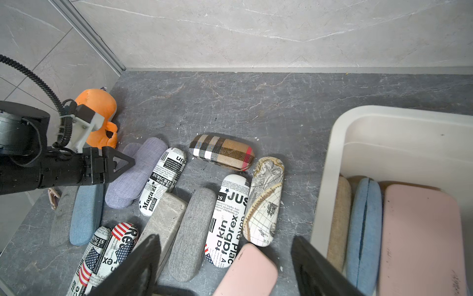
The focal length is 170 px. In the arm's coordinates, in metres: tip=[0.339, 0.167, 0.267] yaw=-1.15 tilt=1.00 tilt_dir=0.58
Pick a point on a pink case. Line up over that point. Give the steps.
Pink case: at (422, 260)
Going straight down, the gripper lands at: (259, 247)
Offset right in the image ≈ 0.197 m
Offset up in the image ≈ -0.013 m
Image right, in the arm's axes = (cos(yaw), sin(yaw)) = (cos(-1.15), sin(-1.15)) = (0.408, -0.913)
Image up, in the arm's axes = (-sin(yaw), cos(yaw)) = (0.913, 0.408)
Move = offset right * image right + offset up * image up = 0.197 * (0.408, -0.913) + (-0.013) * (0.913, 0.408) = (0.069, -0.185) m
New position = tip + move = (0.339, 0.167) + (0.069, -0.185) = (0.408, -0.018) m
Length of the move = sqrt(0.069^2 + (-0.185)^2) = 0.197 m
Lined up already (within 0.02 m)? 0.197 >= 0.02, so no
